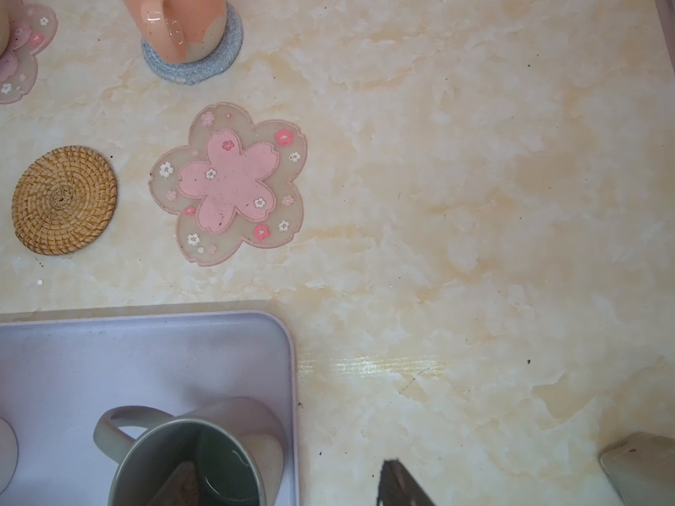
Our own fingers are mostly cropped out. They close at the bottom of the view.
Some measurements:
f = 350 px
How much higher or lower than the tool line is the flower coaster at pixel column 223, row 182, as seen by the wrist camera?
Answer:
2.2 centimeters up
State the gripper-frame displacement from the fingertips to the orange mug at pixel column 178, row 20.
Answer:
8.9 centimeters to the left, then 14.4 centimeters up, then 29.4 centimeters forward
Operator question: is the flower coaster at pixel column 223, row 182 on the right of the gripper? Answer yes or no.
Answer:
No
